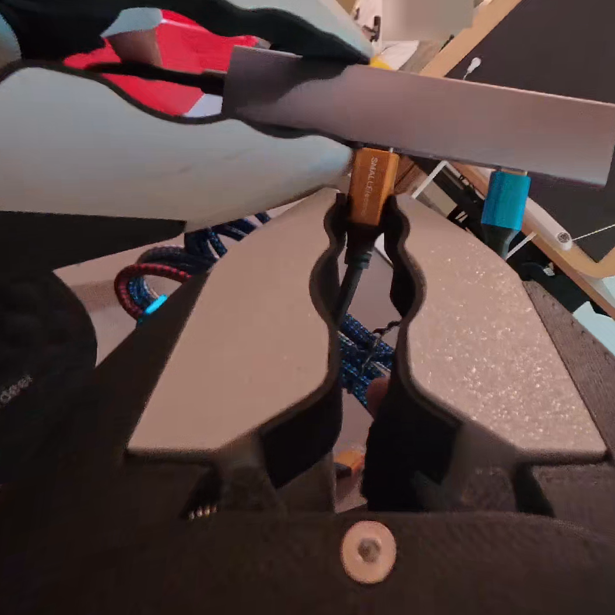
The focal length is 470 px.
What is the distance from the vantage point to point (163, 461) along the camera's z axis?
0.070 m

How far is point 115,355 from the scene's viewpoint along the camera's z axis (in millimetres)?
84

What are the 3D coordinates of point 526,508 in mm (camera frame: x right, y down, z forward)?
(30, 25, 64)

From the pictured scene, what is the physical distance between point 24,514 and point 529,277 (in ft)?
6.203

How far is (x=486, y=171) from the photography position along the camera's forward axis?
471 millimetres

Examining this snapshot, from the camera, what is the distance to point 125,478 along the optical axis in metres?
0.069

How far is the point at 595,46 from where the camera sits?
464mm

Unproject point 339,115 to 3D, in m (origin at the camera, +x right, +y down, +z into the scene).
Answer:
(0.010, -0.053, 0.119)

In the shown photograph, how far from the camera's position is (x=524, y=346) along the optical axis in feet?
0.254

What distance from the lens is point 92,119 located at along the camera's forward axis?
3.59 inches

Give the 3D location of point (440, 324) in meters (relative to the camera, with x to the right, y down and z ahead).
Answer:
(0.025, 0.002, 0.083)

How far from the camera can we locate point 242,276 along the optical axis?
3.84 inches

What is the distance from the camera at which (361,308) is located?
1.414ft
